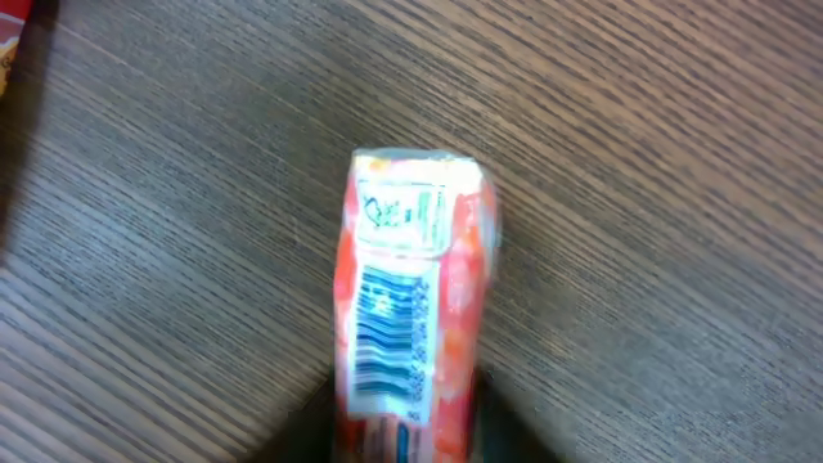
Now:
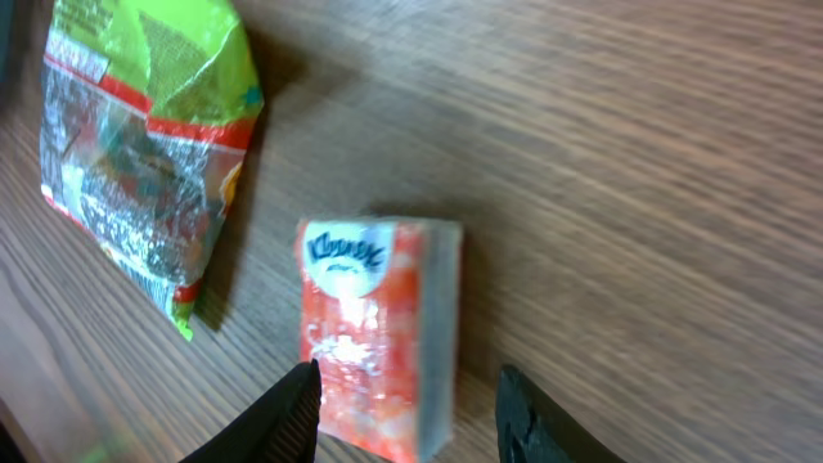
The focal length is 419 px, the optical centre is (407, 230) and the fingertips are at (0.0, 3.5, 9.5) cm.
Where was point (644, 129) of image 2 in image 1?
[555, 67]
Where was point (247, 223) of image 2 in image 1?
[31, 131]
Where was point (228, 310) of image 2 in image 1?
[4, 257]
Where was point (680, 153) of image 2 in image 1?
[585, 99]
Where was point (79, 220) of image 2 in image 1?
out of view
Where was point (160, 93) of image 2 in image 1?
out of view
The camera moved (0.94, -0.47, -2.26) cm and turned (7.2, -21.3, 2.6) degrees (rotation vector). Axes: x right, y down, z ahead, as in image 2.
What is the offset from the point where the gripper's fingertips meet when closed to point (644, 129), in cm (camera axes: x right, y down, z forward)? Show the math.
Match in image 1: (555, 67)
Lens distortion: small
Corrected for the turn = (555, 67) rotated by (-7.2, 21.3, -2.6) degrees = (746, 84)
Parallax in x = 746 - 644 = 102 px
Pixels from centre = 746 - 407 = 339 px
Depth = (focal length * move right - pixels from centre * move ahead) / parallax = (419 * 0.94 - 339 * (-2.26)) / 102 = (393.86 - (-766.14)) / 102 = 1160 / 102 = 11.4 cm
Right of the camera = (x - centre x) * depth / focal length = (644 - 407) * 11.4 / 419 = 6.4 cm
Down from the camera = (y - centre y) * depth / focal length = (129 - 230) * 11.4 / 419 = -2.7 cm
From the fingertips = (right, down, depth) - fingertips = (6.4, -2.7, 11.4) - (0.0, 3.5, 9.5) = (6.4, -6.2, 1.9) cm
Between the fingers? no
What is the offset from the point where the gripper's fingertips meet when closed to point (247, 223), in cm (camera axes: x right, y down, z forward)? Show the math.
Match in image 1: (31, 131)
Lens distortion: small
Corrected for the turn = (31, 131) rotated by (-7.2, 21.3, -2.6) degrees = (251, 210)
Parallax in y = 210 - 223 = -13 px
Pixels from centre = 210 - 230 = -20 px
Depth = (focal length * move down - pixels from centre * move ahead) / parallax = (419 * (-0.47) - (-20) * (-2.26)) / (-13) = (-196.93 - 45.2) / (-13) = -242.13 / (-13) = 18.6 cm
Right of the camera = (x - centre x) * depth / focal length = (247 - 407) * 18.6 / 419 = -7.1 cm
Down from the camera = (y - centre y) * depth / focal length = (223 - 230) * 18.6 / 419 = -0.3 cm
From the fingertips = (right, down, depth) - fingertips = (-7.1, -0.3, 18.6) - (0.0, 3.5, 9.5) = (-7.1, -3.8, 9.1) cm
Between the fingers? no
